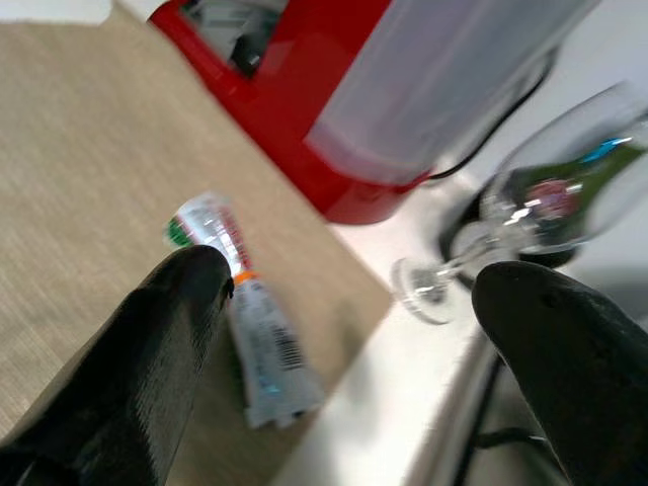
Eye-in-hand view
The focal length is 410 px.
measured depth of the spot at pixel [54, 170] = 8.9 in
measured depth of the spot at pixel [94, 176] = 9.4 in
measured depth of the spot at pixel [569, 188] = 11.5 in
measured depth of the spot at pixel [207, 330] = 3.5 in
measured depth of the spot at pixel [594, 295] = 2.9 in
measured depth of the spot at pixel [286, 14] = 10.6 in
